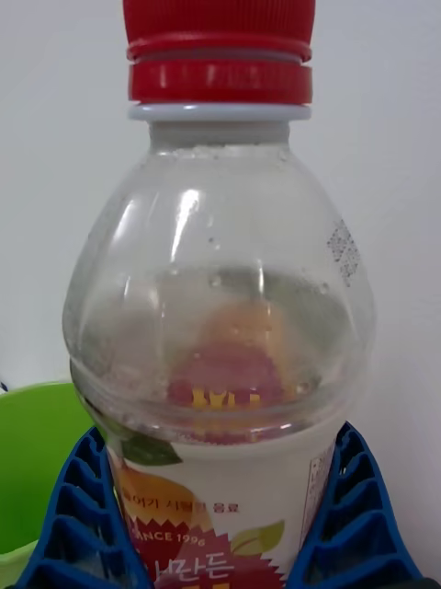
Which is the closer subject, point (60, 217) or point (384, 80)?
point (384, 80)

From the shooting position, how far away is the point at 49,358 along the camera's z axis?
515mm

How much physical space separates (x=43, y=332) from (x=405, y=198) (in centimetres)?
47.1

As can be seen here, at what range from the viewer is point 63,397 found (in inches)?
12.75

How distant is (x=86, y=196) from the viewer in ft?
1.221

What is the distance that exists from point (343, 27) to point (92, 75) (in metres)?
0.219

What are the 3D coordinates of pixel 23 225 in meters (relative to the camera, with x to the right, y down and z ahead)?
(-0.245, -0.090, 0.454)

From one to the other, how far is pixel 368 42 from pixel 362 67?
0.52 inches

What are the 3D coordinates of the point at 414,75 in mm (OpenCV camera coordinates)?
(113, -126, 204)

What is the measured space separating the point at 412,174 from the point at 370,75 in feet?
0.212

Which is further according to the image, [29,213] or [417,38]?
[29,213]

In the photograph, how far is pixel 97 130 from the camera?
0.337 meters

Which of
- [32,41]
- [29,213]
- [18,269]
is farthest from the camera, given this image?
[18,269]

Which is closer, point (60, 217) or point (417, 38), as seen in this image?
point (417, 38)

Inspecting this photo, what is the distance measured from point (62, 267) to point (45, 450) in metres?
0.209

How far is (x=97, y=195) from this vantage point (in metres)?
0.363

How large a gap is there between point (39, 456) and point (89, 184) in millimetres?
264

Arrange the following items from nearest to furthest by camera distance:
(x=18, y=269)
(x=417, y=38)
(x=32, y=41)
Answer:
(x=417, y=38), (x=32, y=41), (x=18, y=269)

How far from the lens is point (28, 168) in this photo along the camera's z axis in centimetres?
41.3

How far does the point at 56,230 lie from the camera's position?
420 millimetres

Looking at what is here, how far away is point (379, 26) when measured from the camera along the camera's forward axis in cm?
20.8

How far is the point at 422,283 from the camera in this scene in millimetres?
221

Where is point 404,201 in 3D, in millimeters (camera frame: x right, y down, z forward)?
(114, -58, 217)
